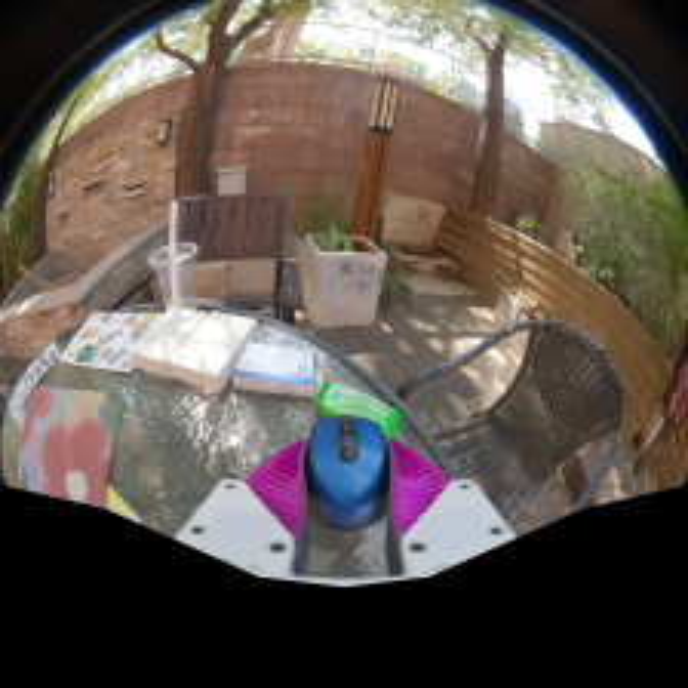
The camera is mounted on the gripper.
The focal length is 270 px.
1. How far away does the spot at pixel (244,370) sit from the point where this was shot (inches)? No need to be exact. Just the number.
12
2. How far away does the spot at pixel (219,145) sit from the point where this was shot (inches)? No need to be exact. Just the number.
83
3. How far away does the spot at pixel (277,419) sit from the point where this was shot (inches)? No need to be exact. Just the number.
11
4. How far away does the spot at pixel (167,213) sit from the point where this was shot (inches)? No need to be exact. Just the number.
87
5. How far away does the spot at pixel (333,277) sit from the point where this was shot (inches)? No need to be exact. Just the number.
60
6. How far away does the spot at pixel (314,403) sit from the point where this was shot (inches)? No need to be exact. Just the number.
12
